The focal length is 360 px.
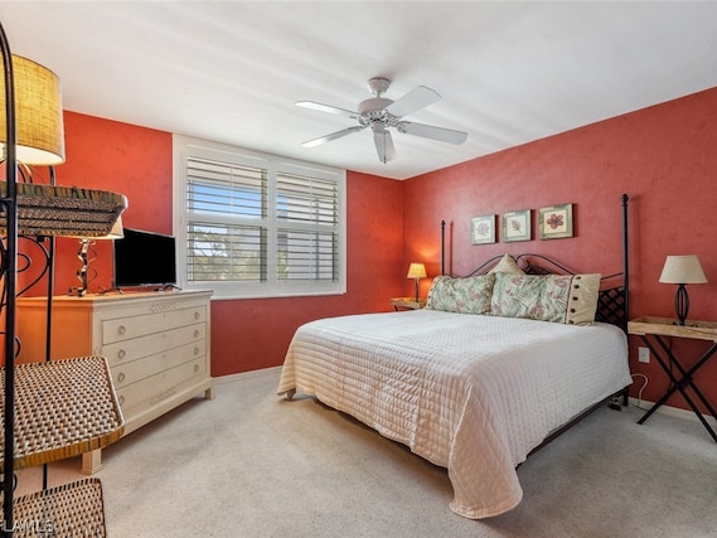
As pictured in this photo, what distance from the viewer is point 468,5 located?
1.80 metres

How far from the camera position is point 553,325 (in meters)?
2.81

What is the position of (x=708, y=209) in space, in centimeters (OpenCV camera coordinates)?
(264, -45, 262)

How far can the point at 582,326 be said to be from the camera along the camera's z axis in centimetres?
277

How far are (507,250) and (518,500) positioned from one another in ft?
9.29

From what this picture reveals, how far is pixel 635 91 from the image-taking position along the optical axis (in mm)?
2652

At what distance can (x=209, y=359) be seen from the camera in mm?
3366

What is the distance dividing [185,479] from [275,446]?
0.54 metres

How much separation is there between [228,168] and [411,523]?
357 centimetres

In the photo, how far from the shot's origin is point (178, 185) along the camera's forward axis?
358cm

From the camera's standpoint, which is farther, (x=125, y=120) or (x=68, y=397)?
(x=125, y=120)

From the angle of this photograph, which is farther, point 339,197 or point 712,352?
point 339,197

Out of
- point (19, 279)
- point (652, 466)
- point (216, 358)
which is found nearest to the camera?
point (652, 466)

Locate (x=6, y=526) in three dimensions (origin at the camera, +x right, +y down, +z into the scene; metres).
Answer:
(-0.63, 0.46, 0.66)

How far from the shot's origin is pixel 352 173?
482 centimetres

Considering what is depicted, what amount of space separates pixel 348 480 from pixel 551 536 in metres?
1.00

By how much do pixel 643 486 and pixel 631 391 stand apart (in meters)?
1.38

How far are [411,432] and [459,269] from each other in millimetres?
2826

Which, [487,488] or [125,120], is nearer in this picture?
[487,488]

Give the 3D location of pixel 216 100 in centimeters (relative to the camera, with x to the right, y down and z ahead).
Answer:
(-111, -132, 283)

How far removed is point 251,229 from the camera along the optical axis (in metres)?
4.02

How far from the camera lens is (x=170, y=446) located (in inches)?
94.3

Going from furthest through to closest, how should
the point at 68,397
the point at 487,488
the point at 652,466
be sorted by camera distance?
the point at 652,466
the point at 487,488
the point at 68,397
